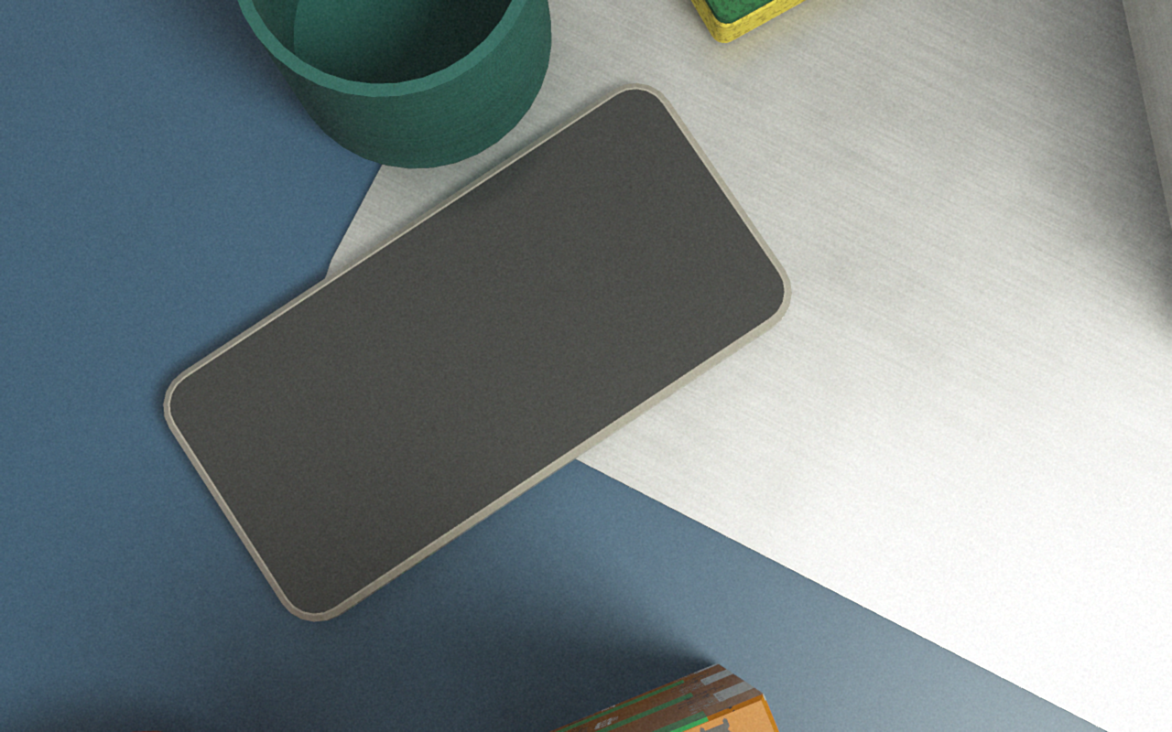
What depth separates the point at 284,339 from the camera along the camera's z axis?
543 millimetres

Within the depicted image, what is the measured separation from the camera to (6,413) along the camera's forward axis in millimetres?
553

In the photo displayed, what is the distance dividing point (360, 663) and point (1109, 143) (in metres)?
0.236

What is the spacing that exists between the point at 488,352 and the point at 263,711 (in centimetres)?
10.9

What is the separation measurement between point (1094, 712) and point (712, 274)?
0.482 ft

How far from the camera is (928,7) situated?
55.7 centimetres

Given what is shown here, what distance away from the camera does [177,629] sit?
0.546 meters

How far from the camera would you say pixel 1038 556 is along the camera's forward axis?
0.540 meters

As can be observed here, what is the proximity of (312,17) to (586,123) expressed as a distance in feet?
0.256

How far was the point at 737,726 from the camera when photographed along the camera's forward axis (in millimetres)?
342

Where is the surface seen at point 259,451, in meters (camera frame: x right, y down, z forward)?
(-0.083, 0.022, 0.539)

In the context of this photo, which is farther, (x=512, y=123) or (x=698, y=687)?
(x=512, y=123)

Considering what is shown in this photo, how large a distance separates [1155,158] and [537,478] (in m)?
0.181

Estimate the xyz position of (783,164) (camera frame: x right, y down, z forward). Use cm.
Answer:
(5.2, -5.3, 55.3)

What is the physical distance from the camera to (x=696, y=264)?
0.542m

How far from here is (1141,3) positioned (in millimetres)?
539

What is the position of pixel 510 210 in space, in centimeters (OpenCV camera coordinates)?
(-1.9, -4.0, 54.5)

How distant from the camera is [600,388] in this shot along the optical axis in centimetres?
53.9

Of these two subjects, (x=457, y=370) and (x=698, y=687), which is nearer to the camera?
(x=698, y=687)

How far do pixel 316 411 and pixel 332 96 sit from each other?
92 mm

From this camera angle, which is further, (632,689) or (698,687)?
(632,689)
